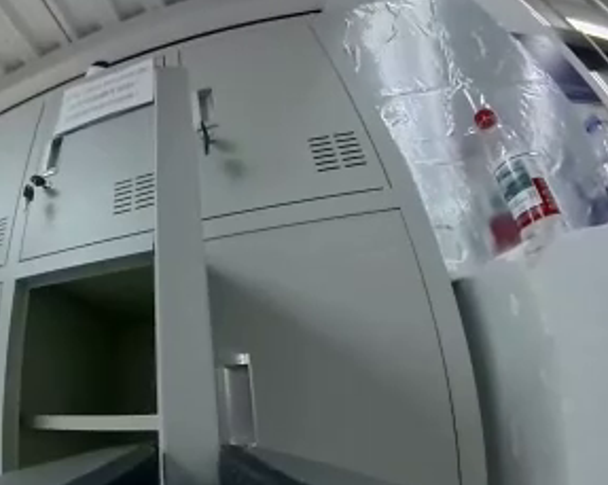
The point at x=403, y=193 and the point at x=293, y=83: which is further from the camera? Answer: The point at x=293, y=83
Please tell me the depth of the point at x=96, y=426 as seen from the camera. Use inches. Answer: Roughly 12.2 inches
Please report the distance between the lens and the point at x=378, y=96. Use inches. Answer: Roughly 20.3 inches
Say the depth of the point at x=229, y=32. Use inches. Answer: Roughly 23.8 inches
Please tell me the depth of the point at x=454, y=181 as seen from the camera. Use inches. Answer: Roughly 17.8 inches
